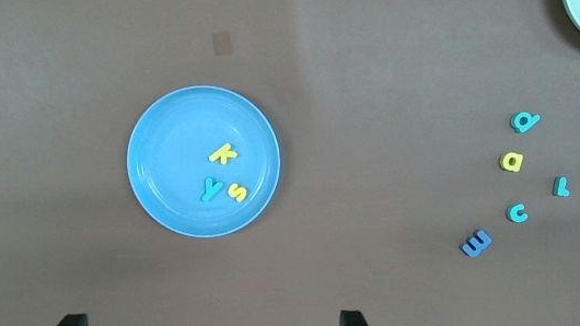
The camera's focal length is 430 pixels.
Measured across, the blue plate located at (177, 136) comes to 197 millimetres.
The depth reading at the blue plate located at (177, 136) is 562 millimetres.
